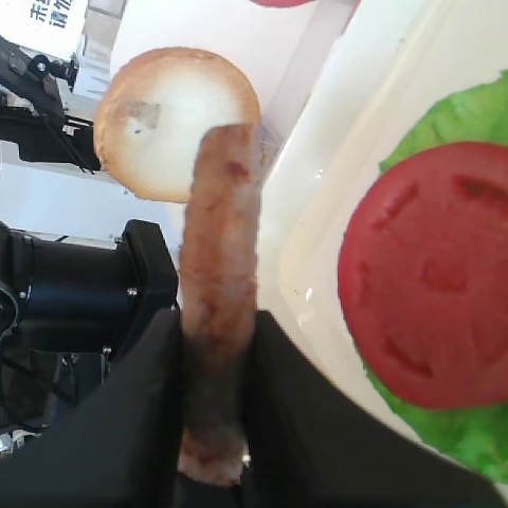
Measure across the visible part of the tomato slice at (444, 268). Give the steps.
True size ≈ 8.0 cm
Endpoints: (444, 146), (444, 407)
Apparent size = 407 - 146 = 261 px
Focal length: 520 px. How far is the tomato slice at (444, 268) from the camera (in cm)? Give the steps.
Distance = focal length * true size / apparent size = 520 * 8.0 / 261 = 15.9 cm
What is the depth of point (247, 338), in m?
0.103
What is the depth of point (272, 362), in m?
0.092
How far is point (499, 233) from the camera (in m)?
0.145
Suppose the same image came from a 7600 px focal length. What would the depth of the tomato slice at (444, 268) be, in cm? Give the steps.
Distance = focal length * true size / apparent size = 7600 * 8.0 / 261 = 233.0 cm
